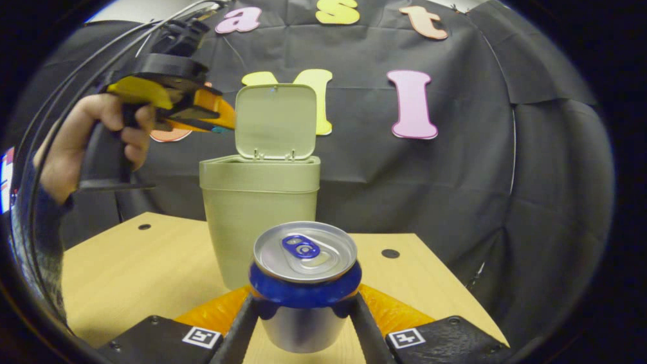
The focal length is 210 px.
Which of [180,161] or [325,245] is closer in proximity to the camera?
[325,245]

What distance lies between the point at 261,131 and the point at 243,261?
1.046 ft

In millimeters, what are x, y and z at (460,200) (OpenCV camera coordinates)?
(512, 65, 637)

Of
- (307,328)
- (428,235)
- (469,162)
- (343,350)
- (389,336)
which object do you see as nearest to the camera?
(389,336)

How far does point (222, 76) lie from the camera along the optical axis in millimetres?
654

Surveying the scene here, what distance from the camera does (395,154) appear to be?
64.6 cm

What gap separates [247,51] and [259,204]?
782 millimetres

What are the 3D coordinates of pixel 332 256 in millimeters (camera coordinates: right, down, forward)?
(5, 46, 104)

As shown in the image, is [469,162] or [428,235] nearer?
[469,162]

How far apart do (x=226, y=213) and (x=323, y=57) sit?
71.1 centimetres

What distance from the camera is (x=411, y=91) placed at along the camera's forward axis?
0.598m

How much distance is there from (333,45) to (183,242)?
3.116ft

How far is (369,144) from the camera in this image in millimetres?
657

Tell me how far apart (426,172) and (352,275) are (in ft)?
2.133

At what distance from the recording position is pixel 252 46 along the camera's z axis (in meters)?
0.643

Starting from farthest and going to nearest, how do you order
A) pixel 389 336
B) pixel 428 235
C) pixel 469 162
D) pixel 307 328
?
1. pixel 428 235
2. pixel 469 162
3. pixel 307 328
4. pixel 389 336

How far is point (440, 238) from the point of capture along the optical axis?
26.46 inches

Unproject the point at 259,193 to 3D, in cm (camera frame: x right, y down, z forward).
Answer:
(-9.3, 1.9, 28.8)

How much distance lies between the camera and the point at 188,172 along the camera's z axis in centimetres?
66.5

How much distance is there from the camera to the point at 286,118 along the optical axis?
0.439 meters

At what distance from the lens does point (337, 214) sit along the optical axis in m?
0.701

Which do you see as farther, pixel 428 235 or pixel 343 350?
pixel 428 235

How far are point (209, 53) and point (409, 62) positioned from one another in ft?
2.708
